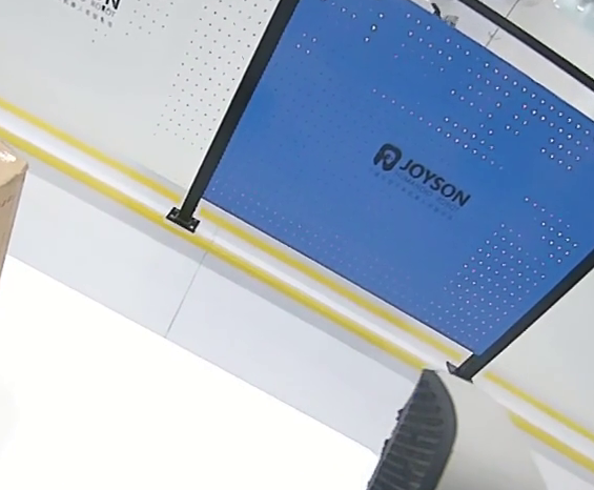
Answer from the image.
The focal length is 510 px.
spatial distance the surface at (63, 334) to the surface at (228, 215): 6.2ft
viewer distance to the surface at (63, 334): 1.5ft
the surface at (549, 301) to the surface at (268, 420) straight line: 7.2ft
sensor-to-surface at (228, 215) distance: 7.6ft
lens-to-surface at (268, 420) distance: 1.7ft
